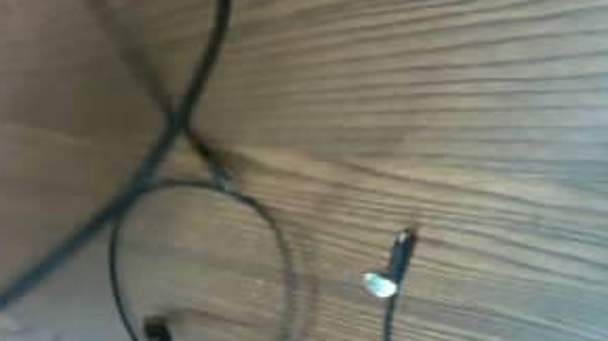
How far away from the viewer does the spot at (x=264, y=226) sit (m)? Round it. Number only. 0.42
Along the viewing direction, how far away is the spot at (x=394, y=43) (m)? Round it. Number only. 0.36
Quick one: the spot at (x=343, y=253) or the spot at (x=556, y=74), which is farther out from the camera? spot at (x=343, y=253)
